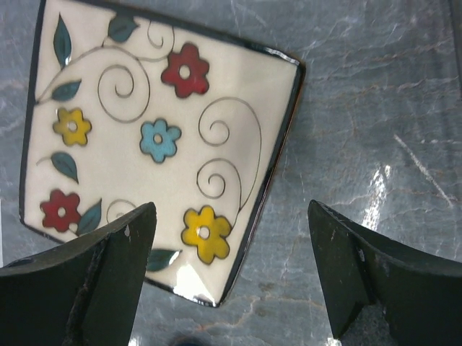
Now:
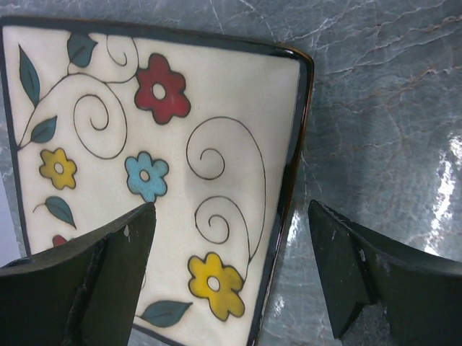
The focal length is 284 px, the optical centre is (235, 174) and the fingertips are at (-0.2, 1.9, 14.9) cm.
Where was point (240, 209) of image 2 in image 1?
[237, 170]
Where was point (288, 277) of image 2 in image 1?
[264, 229]
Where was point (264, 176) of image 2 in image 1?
[260, 147]
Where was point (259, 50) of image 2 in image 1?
[270, 54]
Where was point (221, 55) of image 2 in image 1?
[243, 52]
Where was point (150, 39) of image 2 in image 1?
[188, 30]
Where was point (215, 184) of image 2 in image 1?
[219, 149]
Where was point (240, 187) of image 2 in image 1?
[240, 153]
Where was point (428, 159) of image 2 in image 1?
[368, 144]
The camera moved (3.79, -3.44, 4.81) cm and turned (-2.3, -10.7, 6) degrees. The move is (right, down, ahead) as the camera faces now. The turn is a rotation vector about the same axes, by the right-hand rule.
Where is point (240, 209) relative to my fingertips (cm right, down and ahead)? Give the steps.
In image 1: (237, 170)
Lens distortion: small
Without the rotation = (237, 170) rotated by (2.3, 10.7, -6) degrees = (290, 155)
Parallax in y = 155 - 209 = -54 px
Pixels from centre = 155 - 174 = -19 px
Depth = (focal length * move down - pixels from centre * move ahead) / parallax = (284 * (-3.44) - (-19) * 4.81) / (-54) = (-976.96 - (-91.39)) / (-54) = -885.57 / (-54) = 16.4 cm
Right of the camera = (x - centre x) * depth / focal length = (240 - 235) * 16.4 / 284 = 0.3 cm
Down from the camera = (y - centre y) * depth / focal length = (209 - 174) * 16.4 / 284 = 2.0 cm
From the fingertips = (right, down, depth) - fingertips = (0.3, 2.0, 16.4) - (-0.2, 1.9, 14.9) = (0.5, 0.1, 1.5) cm
Between the fingers? maybe
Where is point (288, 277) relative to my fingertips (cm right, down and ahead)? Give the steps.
In image 1: (264, 229)
Lens distortion: small
Without the rotation = (264, 229) rotated by (2.3, 10.7, -6) degrees = (324, 213)
Parallax in y = 213 - 277 = -64 px
Pixels from centre = 213 - 174 = 39 px
Depth = (focal length * move down - pixels from centre * move ahead) / parallax = (284 * (-3.44) - 39 * 4.81) / (-64) = (-976.96 - 187.59) / (-64) = -1164.55 / (-64) = 18.2 cm
Right of the camera = (x - centre x) * depth / focal length = (288 - 235) * 18.2 / 284 = 3.4 cm
Down from the camera = (y - centre y) * depth / focal length = (277 - 174) * 18.2 / 284 = 6.6 cm
From the fingertips = (right, down, depth) - fingertips = (3.4, 6.6, 18.2) - (-0.2, 1.9, 14.9) = (3.6, 4.7, 3.3) cm
Between the fingers? no
